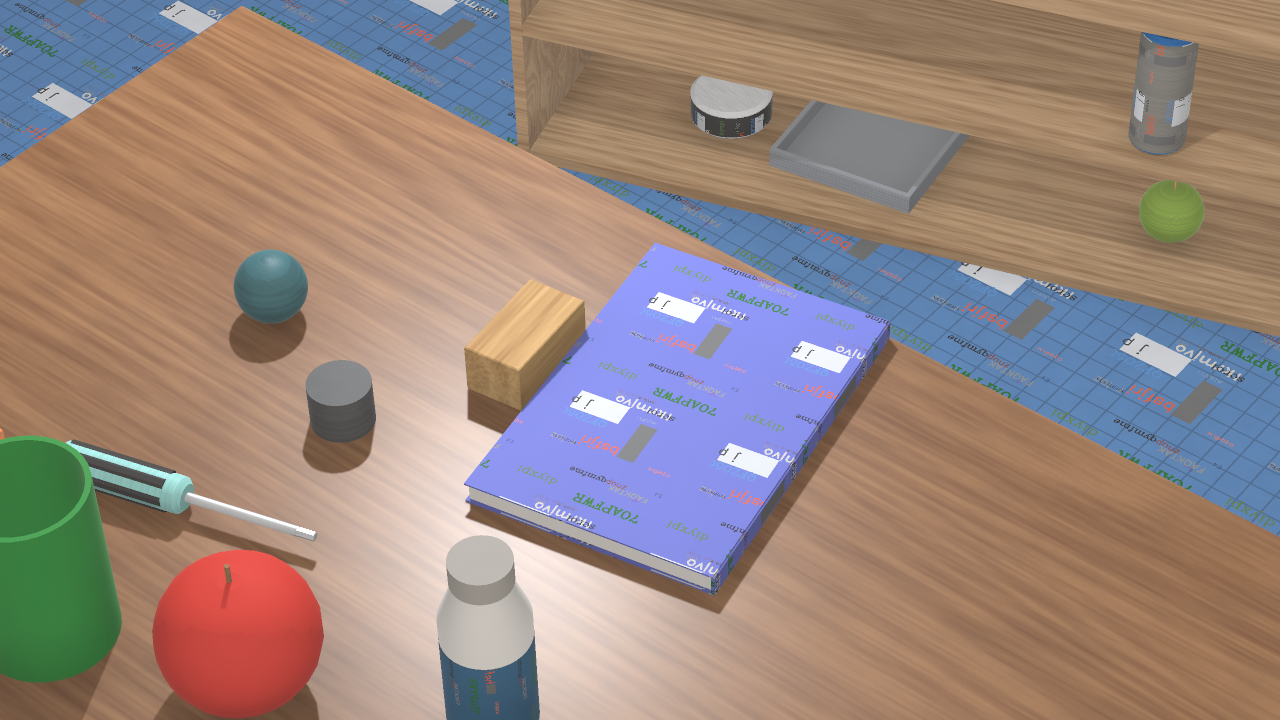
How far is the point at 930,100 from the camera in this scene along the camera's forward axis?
275.5 centimetres

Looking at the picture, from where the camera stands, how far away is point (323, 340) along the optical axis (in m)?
1.549

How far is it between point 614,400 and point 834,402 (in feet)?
0.373

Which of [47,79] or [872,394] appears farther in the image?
[47,79]

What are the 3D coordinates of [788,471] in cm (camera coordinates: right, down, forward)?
(7.5, 5.6, 145.4)

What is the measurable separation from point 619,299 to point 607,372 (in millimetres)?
57

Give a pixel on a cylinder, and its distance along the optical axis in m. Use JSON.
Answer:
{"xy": [340, 401], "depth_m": 1.476}

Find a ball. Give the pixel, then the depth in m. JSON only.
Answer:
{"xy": [270, 286], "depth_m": 1.531}

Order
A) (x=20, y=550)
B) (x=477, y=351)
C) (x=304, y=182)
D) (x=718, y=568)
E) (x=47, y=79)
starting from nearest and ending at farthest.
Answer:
(x=20, y=550)
(x=718, y=568)
(x=477, y=351)
(x=304, y=182)
(x=47, y=79)

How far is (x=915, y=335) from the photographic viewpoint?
2770mm

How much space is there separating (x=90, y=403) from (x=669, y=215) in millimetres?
1435

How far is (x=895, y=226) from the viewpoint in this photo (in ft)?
9.407

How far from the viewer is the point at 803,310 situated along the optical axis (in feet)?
5.050

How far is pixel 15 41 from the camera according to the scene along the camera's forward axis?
10.302 feet

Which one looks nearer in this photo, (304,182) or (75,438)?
(75,438)

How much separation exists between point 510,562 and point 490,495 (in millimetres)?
186

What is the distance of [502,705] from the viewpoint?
1303 mm

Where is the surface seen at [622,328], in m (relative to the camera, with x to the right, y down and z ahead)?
(-0.009, -0.017, 1.532)

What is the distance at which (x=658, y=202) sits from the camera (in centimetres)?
292.1
